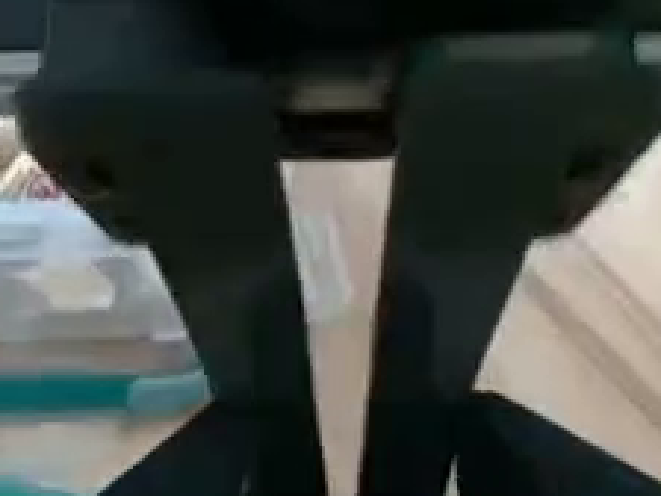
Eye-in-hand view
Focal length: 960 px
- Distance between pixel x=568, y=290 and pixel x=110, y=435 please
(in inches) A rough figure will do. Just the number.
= 5
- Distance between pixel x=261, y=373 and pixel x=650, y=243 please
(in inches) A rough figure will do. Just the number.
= 9
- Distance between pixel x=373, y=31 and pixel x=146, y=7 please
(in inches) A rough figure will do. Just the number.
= 1
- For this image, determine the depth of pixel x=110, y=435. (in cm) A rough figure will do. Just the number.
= 23
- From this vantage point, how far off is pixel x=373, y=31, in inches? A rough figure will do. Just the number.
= 4
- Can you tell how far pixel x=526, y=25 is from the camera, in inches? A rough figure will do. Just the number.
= 4
